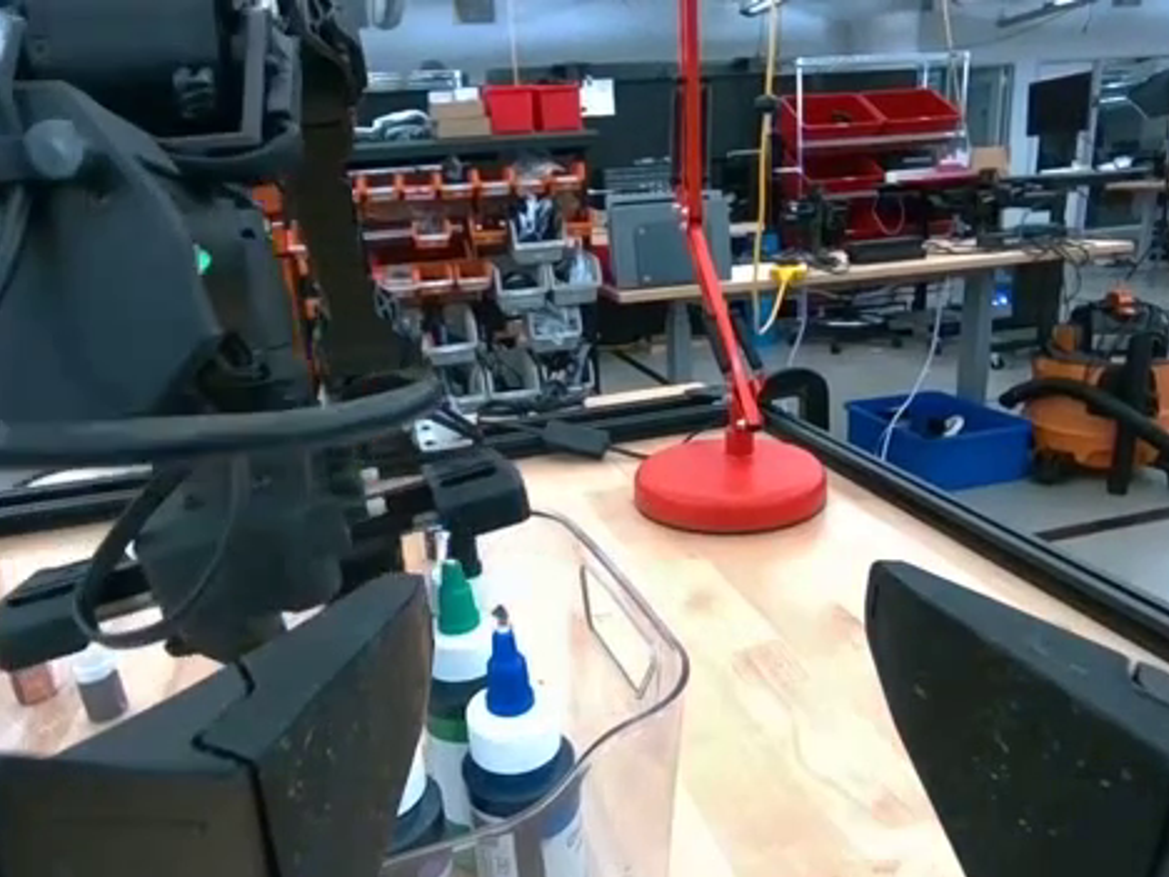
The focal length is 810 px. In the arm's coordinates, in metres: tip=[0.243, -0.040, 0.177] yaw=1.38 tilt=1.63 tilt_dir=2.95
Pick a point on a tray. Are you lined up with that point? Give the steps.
Tray: pixel (598, 613)
Going straight down, the gripper lands: below the image
Error right in the image ≈ -0.014 m
Error up in the image ≈ 0.327 m
Image right, in the arm's axes = (cos(yaw), sin(yaw)) = (cos(1.38), sin(1.38)) = (0.190, 0.982)
Image up, in the arm's axes = (-sin(yaw), cos(yaw)) = (-0.982, 0.190)
Move = error right * image right + error up * image up = -0.014 * (0.190, 0.982) + 0.327 * (-0.982, 0.190) = (-0.324, 0.048) m
New position = tip + move = (0.243, -0.040) + (-0.324, 0.048) = (-0.081, 0.008) m
Length of the move = sqrt((-0.324)^2 + 0.048^2) = 0.328 m
Lined up (within 0.02 m)? 0.328 >= 0.02, so no
